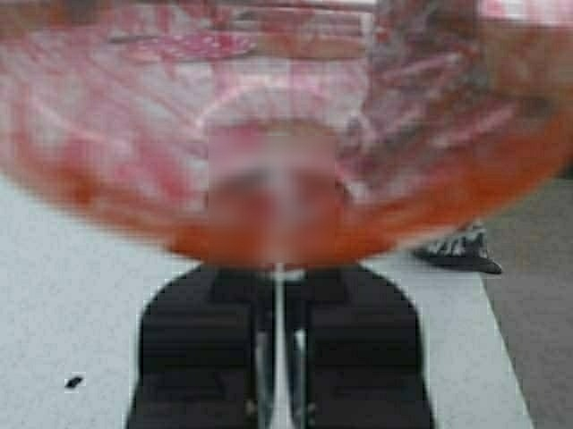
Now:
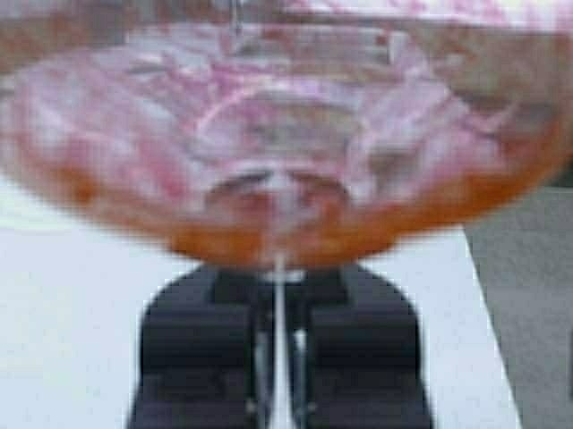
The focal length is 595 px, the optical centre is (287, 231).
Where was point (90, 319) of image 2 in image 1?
[49, 219]
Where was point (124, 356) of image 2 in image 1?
[84, 246]
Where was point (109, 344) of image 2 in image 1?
[68, 238]
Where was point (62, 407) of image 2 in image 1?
[14, 286]
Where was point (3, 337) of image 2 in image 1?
out of view
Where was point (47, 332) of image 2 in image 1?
[2, 229]
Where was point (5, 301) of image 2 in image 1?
out of view
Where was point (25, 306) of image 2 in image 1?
out of view
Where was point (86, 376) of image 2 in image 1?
[42, 262]
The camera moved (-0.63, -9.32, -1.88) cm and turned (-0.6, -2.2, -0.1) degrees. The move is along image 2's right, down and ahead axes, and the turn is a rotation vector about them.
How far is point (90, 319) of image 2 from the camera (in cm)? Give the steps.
In image 1: (49, 219)
Lens distortion: small
Corrected for the turn = (49, 219) rotated by (0.6, 2.2, 0.1) degrees = (75, 213)
Disparity in y = 213 - 319 = -106 px
Pixels from centre = 213 - 231 = -18 px
Depth = (focal length * move down - pixels from centre * move ahead) / disparity = (595 * (-9.32) - (-18) * (-1.88)) / (-106) = (-5545.4 - 33.84) / (-106) = -5579.24 / (-106) = 52.6 cm
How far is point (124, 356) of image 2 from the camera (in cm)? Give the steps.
In image 1: (84, 246)
Lens distortion: small
Corrected for the turn = (84, 246) rotated by (0.6, 2.2, 0.1) degrees = (109, 239)
Disparity in y = 239 - 356 = -117 px
Pixels from centre = 239 - 231 = 8 px
Depth = (focal length * move down - pixels from centre * move ahead) / disparity = (595 * (-9.32) - 8 * (-1.88)) / (-117) = (-5545.4 - (-15.04)) / (-117) = -5530.36 / (-117) = 47.3 cm
